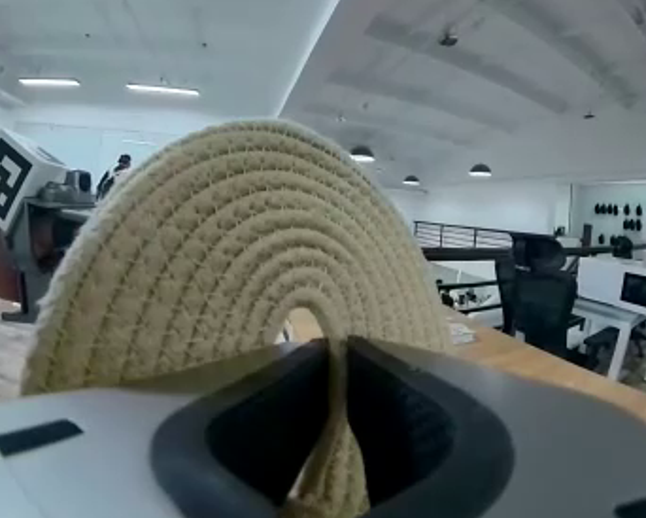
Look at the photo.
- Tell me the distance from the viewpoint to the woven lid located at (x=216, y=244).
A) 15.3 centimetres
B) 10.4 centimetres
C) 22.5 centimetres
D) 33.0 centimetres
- B
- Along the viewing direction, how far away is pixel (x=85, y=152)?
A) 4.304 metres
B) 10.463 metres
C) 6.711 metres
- A
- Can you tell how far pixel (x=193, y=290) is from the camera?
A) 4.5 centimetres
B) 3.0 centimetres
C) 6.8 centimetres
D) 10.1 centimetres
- D
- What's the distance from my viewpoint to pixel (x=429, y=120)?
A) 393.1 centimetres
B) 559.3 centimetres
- B
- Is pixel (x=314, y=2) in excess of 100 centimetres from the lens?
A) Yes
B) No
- A
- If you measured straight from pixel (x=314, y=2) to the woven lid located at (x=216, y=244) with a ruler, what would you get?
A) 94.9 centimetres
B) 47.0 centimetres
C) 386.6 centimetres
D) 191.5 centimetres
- C
